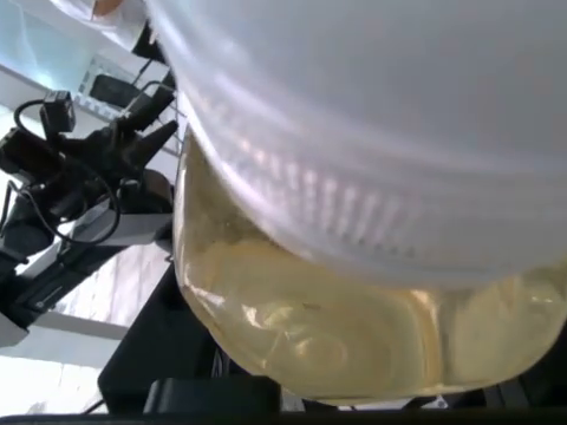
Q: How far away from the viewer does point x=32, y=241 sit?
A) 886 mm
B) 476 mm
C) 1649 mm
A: B)
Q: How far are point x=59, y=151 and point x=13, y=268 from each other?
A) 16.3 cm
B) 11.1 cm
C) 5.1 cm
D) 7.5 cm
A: A)
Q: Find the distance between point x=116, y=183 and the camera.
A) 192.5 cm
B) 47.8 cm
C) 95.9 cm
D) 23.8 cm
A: B)
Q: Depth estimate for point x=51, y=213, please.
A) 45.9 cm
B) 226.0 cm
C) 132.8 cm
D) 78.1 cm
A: A)
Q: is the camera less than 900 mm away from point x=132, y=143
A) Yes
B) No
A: A)
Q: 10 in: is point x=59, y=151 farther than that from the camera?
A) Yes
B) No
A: A)
